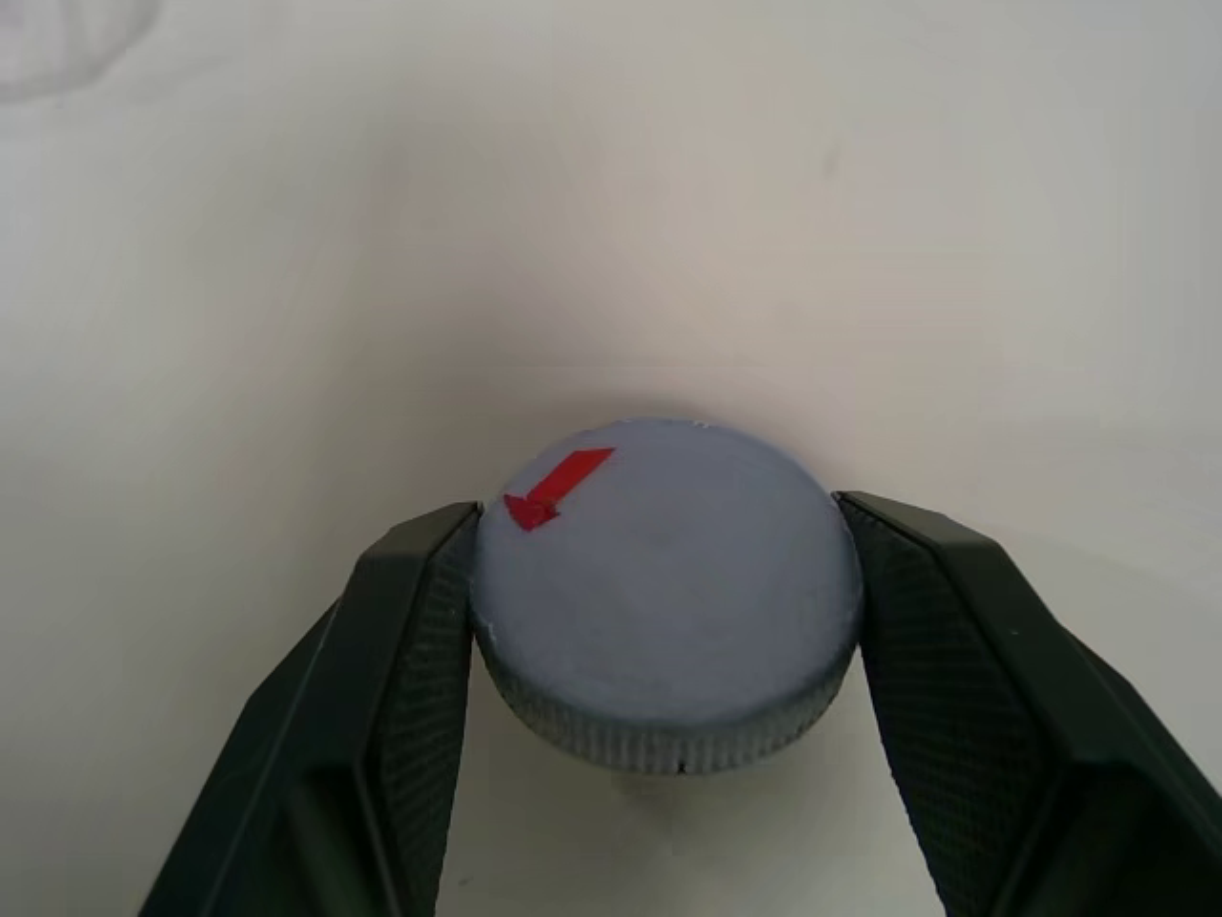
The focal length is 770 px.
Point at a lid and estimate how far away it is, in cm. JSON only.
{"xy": [665, 593], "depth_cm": 8.4}
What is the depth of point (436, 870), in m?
0.072
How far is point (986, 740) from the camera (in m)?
0.064
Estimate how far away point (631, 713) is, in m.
0.076
